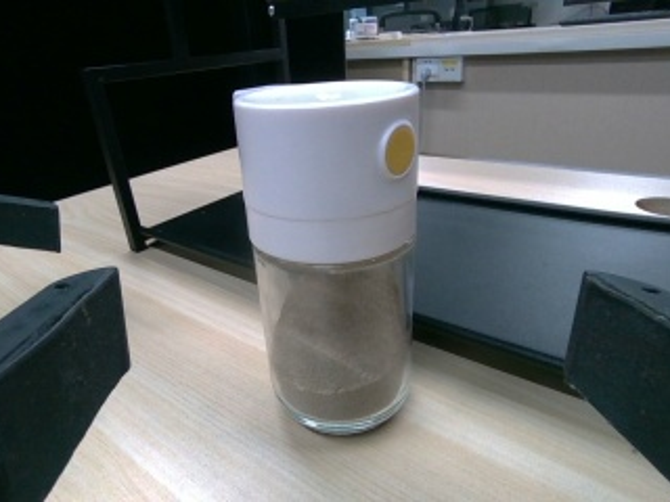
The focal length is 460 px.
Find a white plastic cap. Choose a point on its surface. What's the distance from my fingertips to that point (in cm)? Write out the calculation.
Where the fingertips would meet: at (336, 277), depth: about 11.2 cm
White plastic cap: at (327, 134), depth: about 12.5 cm
Ahead = object depth - fingertip depth = 12.5 - 11.2 = 1.3 cm
Right of the fingertips: about -0.1 cm
Down from the fingertips: about -3.8 cm
Total distance = sqrt(ahead^2 + right^2 + down^2) = sqrt(1.3^2 + (-0.1)^2 + (-3.8)^2) = 4.0 cm
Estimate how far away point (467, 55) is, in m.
1.537
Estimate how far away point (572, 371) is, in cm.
9.1
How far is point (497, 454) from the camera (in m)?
0.166
